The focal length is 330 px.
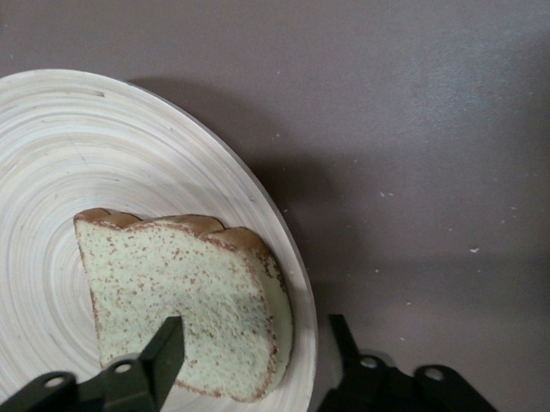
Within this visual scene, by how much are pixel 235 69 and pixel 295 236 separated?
110 millimetres

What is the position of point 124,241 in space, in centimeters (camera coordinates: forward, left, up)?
(20.4, 9.4, -2.1)

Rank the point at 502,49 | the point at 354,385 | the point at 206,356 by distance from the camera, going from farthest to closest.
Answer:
the point at 206,356
the point at 502,49
the point at 354,385

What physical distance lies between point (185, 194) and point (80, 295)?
0.134m

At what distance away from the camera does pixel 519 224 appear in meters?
0.178

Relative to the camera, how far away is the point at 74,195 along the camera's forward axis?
0.229 m

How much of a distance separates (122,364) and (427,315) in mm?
169

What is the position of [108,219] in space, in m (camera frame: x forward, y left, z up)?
(0.211, 0.107, -0.008)

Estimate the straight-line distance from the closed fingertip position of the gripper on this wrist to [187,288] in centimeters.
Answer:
5.2

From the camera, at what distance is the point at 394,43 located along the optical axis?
0.580 feet

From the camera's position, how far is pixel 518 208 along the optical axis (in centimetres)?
17.6

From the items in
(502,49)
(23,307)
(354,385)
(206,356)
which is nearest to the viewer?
(354,385)

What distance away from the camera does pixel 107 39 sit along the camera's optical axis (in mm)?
220

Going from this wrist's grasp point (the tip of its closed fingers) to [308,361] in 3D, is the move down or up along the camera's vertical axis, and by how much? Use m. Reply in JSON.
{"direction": "down", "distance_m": 0.025}

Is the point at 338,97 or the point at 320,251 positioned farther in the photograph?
the point at 320,251

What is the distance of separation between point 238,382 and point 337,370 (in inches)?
3.31

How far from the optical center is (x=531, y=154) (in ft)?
0.559

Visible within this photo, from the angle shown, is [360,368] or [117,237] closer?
[360,368]

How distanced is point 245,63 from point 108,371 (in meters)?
0.172

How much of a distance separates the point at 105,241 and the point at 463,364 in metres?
0.234

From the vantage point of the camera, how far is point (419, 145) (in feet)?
0.601

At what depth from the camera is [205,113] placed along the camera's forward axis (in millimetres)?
213

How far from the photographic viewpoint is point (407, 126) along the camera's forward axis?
0.600ft

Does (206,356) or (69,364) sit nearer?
(206,356)

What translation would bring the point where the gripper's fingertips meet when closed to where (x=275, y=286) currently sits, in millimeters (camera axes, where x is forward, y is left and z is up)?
(11, -10, 18)

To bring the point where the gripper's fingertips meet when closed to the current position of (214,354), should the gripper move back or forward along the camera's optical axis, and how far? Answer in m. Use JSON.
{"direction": "forward", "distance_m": 0.031}

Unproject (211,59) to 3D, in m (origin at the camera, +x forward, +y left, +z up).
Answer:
(0.204, 0.040, 0.091)
